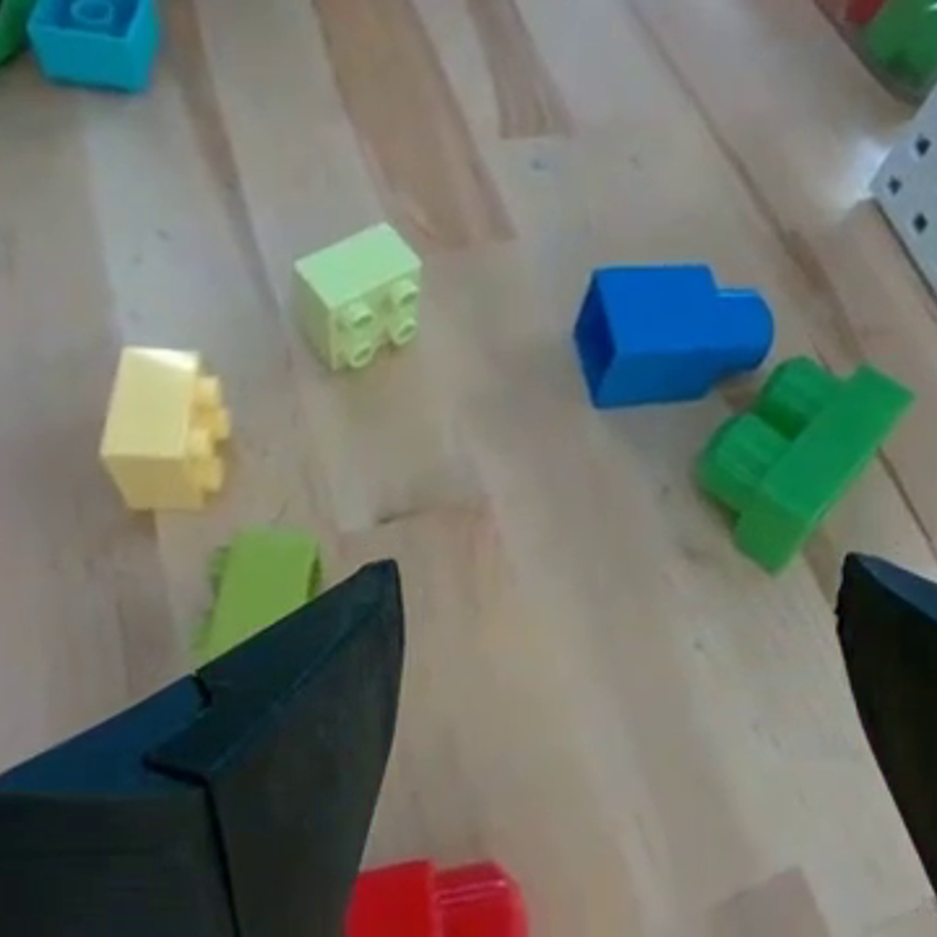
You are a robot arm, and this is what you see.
Suppose the picture is spun 180°: on which side of the small yellow brick at 167,417 does the blue brick at 672,334 land, right or left?
Answer: left
Which should a helper touch first if told to work through the objects from right to left in this photo, the blue brick at 672,334 or the yellow-green brick at 360,274?
Answer: the blue brick
If the yellow-green brick at 360,274 were moved to the other side of the green brick at 787,454, which way would it travel in the picture, left or right?
Answer: right
In a top-to-bottom list of what's in the photo, would the yellow-green brick at 360,274 be placed ahead of the small yellow brick at 167,417?
Answer: yes
